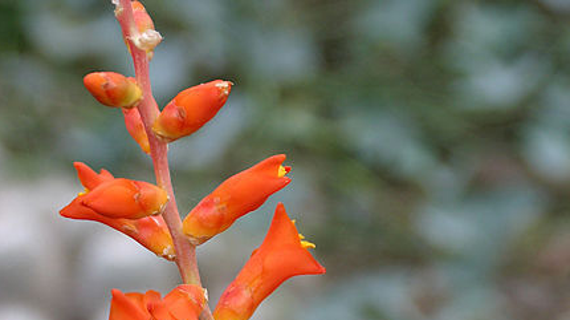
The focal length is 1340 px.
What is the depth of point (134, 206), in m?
0.177
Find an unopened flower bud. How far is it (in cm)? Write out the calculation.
Position in the image: (191, 109)
Opposite edges: (157, 133), (231, 82)
Apparent size = √((231 - 157)² + (133 - 82)²) = 90 px
Actual size ≈ 1.2 cm
Depth = focal length × actual size / apparent size = 1340 × 1.2 / 90 = 17.9 cm
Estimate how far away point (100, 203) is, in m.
0.174
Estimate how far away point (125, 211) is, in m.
0.177
